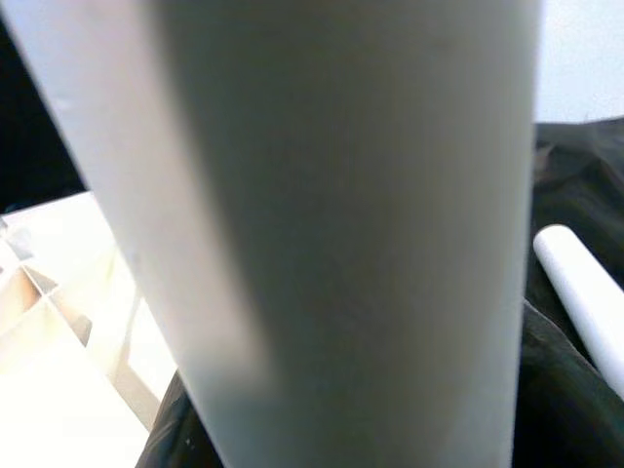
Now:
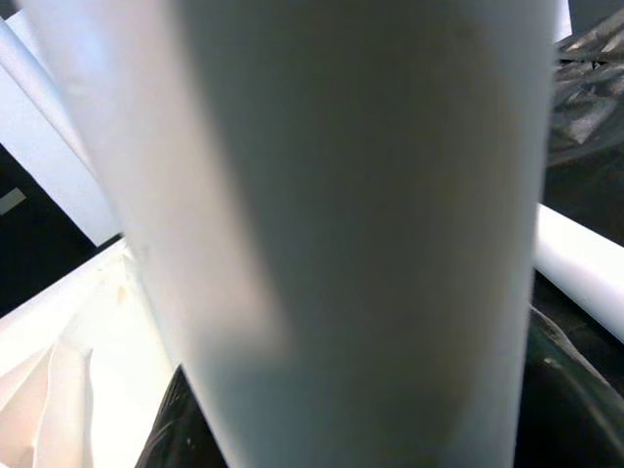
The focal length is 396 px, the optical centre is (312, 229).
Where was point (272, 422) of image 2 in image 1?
out of view
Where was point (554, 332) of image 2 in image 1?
on the gripper
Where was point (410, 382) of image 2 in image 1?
out of view
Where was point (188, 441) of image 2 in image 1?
on the gripper
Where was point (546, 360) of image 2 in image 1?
on the gripper
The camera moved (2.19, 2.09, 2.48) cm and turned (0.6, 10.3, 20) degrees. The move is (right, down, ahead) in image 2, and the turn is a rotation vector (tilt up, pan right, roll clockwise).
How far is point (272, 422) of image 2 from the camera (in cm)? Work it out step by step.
Match in image 1: out of view, so can't triangulate
Estimated depth: about 6.0 cm
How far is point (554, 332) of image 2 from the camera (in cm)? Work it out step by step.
Match in image 1: it moves with the camera, so can't triangulate
Estimated depth: about 7.0 cm
